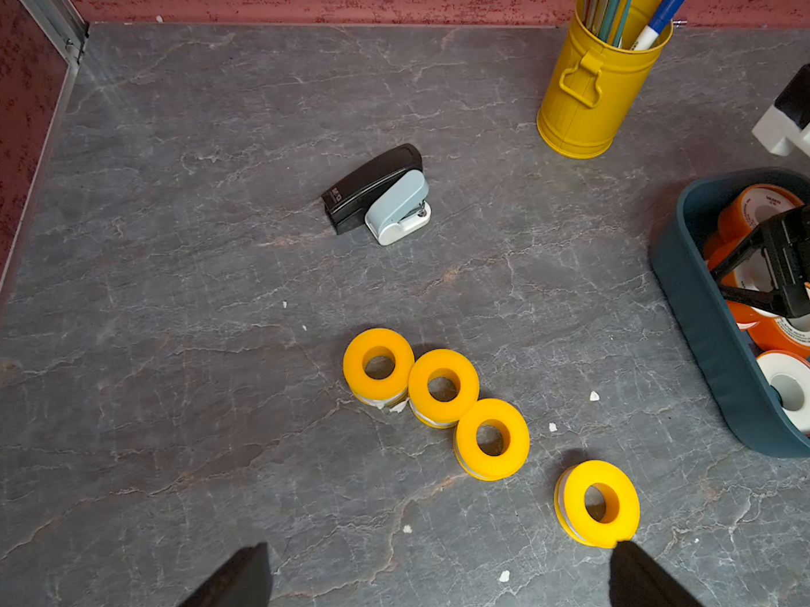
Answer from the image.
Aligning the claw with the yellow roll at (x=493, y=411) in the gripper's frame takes 4.5 cm right and 9.8 cm down.
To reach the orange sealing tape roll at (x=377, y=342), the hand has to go left.
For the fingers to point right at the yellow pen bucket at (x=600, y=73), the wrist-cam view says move up.
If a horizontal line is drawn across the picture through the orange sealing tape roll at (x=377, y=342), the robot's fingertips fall below it.
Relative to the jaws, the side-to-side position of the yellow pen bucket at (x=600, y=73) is 15.0 cm right.
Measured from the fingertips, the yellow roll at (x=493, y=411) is 21.9 cm away.
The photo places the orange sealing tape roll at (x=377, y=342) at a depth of 32.3 cm.
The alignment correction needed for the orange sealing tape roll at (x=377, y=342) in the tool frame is 4.9 cm left and 5.7 cm down.
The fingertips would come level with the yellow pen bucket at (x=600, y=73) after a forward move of 35.8 cm.
